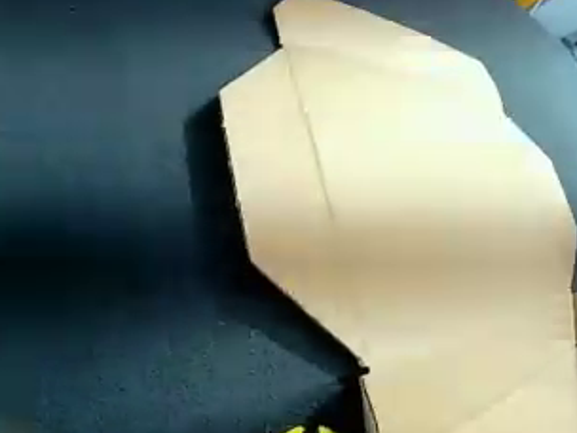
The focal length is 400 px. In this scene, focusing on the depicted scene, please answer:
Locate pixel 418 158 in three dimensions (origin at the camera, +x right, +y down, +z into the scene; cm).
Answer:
(5.9, -2.8, 17.8)

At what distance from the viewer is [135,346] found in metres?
0.099

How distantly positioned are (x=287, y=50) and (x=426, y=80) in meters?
0.090

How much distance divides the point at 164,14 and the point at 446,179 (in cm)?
14.8

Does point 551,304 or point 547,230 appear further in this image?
point 547,230

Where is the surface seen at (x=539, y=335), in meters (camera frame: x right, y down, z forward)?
(0.141, 0.062, 0.185)

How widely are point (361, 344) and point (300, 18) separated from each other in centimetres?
14.8

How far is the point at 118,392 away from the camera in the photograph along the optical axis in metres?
0.092

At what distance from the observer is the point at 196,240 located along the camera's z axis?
0.390 ft

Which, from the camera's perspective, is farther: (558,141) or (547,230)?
(558,141)

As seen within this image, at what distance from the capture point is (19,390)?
8.0 centimetres

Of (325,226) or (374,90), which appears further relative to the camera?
(374,90)

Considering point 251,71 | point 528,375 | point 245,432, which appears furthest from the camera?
point 528,375

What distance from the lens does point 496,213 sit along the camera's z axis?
7.81 inches

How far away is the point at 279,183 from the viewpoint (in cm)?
13.5

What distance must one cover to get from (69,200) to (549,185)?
295 millimetres

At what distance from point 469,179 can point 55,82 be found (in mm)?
192

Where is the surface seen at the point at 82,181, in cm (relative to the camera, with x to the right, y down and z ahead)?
(-6.1, -1.3, 10.9)

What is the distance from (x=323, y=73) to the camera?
168 mm

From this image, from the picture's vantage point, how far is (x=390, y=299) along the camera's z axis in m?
0.141

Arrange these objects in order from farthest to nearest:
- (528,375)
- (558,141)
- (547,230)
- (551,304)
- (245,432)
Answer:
(558,141) > (547,230) > (551,304) > (528,375) > (245,432)

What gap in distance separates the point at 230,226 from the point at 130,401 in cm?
6.1

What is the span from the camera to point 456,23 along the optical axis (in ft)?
0.941
